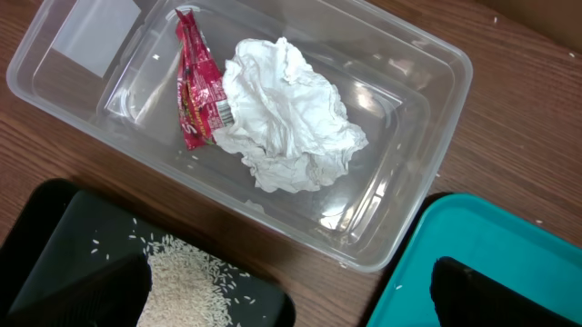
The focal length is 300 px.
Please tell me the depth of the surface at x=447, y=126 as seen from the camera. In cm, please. Looking through the camera, the surface at x=447, y=126 is about 21.8 cm away.
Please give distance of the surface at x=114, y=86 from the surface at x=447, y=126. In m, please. A straight line from the surface at x=114, y=86 to the surface at x=447, y=126 would be 0.331 m long.
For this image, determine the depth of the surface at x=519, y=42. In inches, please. The estimated depth of the surface at x=519, y=42 from the camera is 13.5 in.
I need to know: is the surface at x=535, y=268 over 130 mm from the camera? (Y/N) Y
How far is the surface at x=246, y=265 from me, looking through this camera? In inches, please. The distance between the lens and the surface at x=246, y=265 is 12.2 in.
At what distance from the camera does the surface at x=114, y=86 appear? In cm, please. The surface at x=114, y=86 is at a depth of 31.9 cm.
